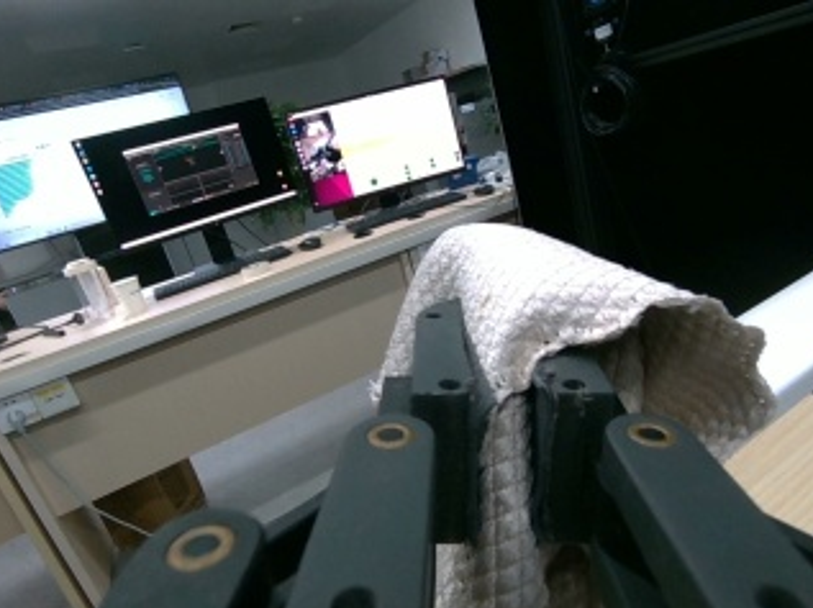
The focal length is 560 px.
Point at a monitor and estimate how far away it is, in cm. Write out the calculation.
Position in the image: (3, 144)
Edges: (50, 97), (73, 229)
Span in the image = √((73 - 50)² + (229 - 97)²) = 134 px
Real span ≈ 86.3 cm
Distance = focal length × real span / span in the image = 560 × 86.3 / 134 = 360.7 cm
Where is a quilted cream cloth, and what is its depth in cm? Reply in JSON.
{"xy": [550, 301], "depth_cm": 9.3}
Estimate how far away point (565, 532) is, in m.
0.083
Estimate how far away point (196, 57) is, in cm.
572.5
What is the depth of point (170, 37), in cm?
536.2
